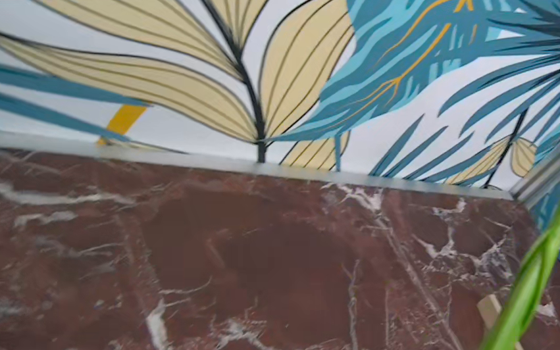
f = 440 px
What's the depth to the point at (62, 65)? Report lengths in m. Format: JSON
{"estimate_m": 0.410}
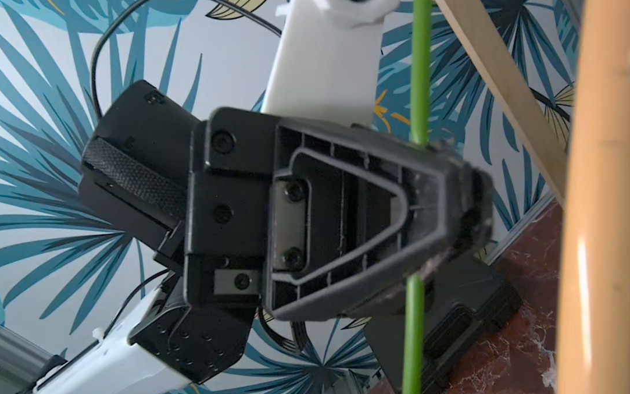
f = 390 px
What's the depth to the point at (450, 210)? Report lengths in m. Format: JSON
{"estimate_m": 0.078}
